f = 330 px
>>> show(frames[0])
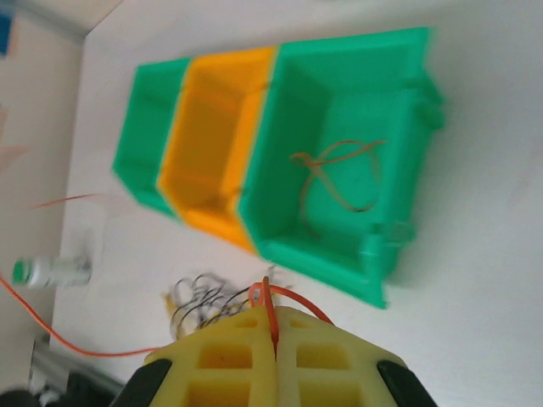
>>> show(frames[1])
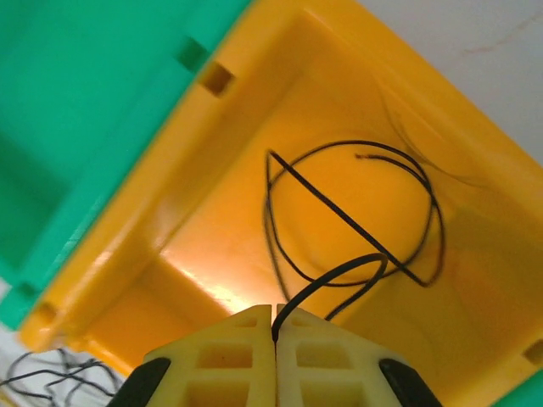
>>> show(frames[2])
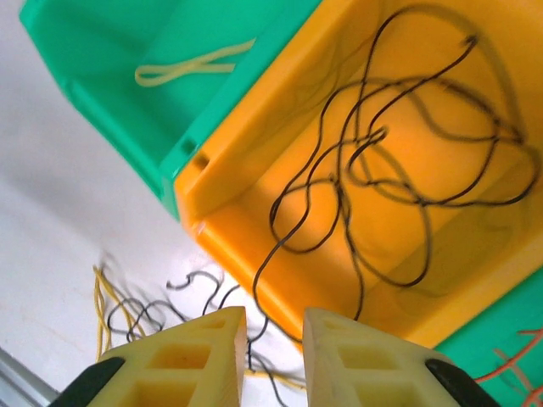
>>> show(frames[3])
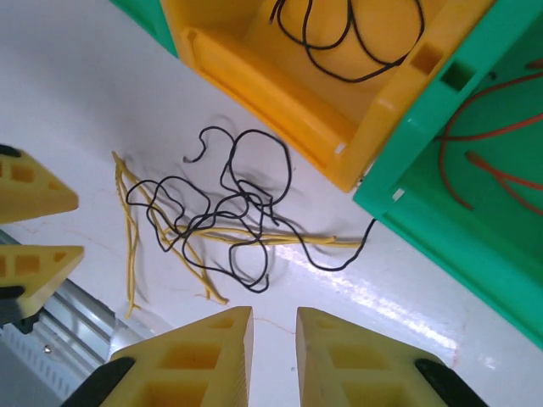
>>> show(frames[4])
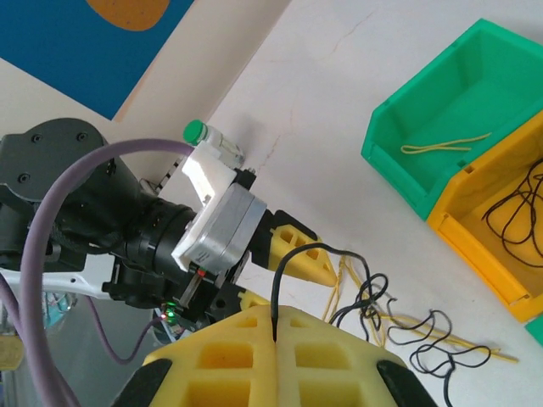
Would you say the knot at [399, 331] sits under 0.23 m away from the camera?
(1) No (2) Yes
1

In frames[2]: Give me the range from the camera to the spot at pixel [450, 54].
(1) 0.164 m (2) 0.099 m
1

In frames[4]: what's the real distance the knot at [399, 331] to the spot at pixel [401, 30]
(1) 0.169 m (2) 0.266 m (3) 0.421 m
3

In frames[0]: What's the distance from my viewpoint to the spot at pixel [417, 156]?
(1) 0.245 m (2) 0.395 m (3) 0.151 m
1

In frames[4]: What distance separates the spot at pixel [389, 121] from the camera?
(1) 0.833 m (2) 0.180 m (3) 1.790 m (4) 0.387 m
4

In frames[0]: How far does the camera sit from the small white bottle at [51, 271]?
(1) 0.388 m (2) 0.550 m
2

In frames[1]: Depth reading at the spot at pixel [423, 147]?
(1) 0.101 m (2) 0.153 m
1

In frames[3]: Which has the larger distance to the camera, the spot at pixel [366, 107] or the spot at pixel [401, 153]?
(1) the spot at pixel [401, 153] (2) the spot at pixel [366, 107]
2

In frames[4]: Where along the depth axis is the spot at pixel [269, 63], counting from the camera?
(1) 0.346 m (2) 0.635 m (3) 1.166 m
2

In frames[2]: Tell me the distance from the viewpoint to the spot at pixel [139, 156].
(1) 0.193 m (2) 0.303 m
1

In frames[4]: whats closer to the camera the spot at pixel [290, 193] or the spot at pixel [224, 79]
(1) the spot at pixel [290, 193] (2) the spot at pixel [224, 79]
1

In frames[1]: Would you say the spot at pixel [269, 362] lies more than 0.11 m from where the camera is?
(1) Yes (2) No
2

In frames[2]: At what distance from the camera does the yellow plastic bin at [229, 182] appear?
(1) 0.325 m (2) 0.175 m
2

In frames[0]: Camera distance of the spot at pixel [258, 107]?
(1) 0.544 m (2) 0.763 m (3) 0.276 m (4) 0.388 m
3

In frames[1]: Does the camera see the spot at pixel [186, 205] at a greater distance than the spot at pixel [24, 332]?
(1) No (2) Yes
2

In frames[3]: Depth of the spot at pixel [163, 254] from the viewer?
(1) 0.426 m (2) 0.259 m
2

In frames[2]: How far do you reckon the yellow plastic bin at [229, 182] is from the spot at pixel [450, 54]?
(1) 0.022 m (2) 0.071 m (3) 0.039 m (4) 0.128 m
4

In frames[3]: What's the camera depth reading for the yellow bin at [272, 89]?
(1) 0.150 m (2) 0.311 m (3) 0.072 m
1

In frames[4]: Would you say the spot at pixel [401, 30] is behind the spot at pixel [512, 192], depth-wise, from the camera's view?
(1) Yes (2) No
1

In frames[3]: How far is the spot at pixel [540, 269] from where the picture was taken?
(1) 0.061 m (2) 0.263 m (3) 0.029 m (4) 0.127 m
4

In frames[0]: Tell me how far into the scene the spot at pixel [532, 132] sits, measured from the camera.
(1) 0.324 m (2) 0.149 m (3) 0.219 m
3

